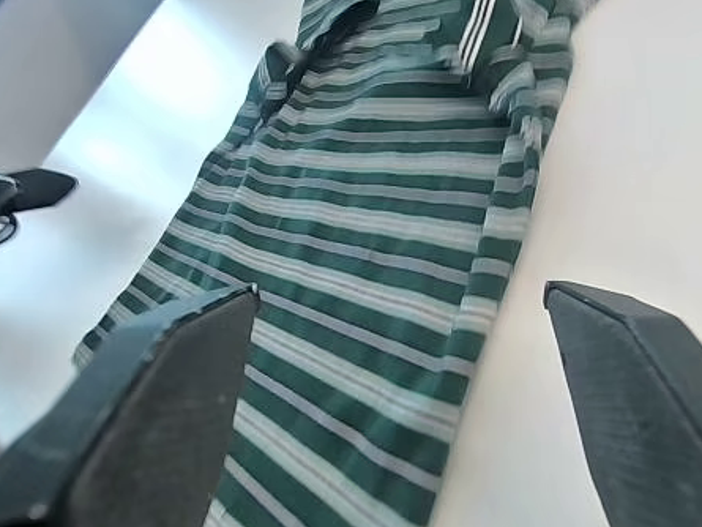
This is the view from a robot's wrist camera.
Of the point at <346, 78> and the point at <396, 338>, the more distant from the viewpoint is the point at <346, 78>.
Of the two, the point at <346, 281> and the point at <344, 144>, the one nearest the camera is the point at <346, 281>.
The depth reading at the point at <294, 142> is 33 cm.
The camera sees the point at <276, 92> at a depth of 37 cm.
